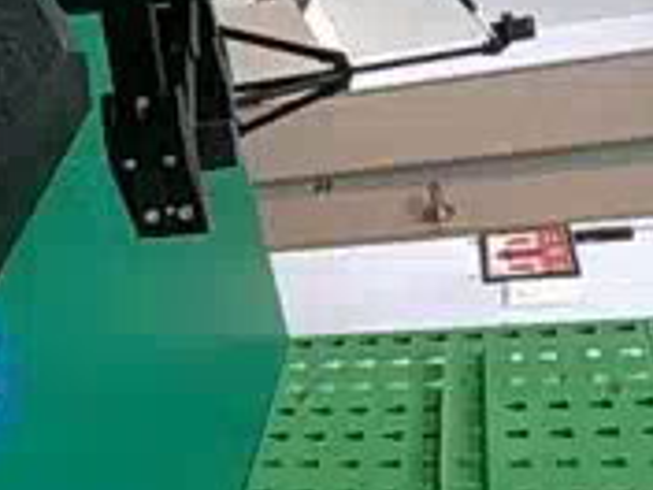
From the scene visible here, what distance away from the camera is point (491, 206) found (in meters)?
1.721

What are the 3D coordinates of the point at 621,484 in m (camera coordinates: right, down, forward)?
(0.312, 0.257, 0.895)

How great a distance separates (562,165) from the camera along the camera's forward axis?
1.853 m

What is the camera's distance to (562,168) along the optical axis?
1.841 meters

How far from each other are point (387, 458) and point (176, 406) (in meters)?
0.309

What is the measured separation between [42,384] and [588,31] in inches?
91.78

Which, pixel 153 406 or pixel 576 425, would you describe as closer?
pixel 153 406

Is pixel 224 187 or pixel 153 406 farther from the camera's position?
pixel 224 187

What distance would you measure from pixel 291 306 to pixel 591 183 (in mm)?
688

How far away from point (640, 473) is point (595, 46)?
1.751 meters

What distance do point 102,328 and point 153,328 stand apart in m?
0.102

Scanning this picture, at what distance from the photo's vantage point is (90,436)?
0.624 meters

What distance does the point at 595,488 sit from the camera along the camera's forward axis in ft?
2.941

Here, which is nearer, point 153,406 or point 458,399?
point 153,406

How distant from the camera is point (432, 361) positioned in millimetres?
1131

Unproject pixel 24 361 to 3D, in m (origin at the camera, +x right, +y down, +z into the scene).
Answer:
(-0.214, 0.083, 0.544)

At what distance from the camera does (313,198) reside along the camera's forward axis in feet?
6.220

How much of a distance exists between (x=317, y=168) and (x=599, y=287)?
2.646 feet

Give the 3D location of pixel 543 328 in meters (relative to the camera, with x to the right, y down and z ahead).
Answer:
(0.297, 0.117, 1.158)

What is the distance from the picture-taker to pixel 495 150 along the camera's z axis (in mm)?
1923

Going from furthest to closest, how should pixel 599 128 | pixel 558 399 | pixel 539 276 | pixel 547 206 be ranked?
pixel 599 128, pixel 547 206, pixel 539 276, pixel 558 399

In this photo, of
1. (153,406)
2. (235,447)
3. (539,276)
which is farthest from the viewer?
(539,276)

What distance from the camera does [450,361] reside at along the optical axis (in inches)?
44.10
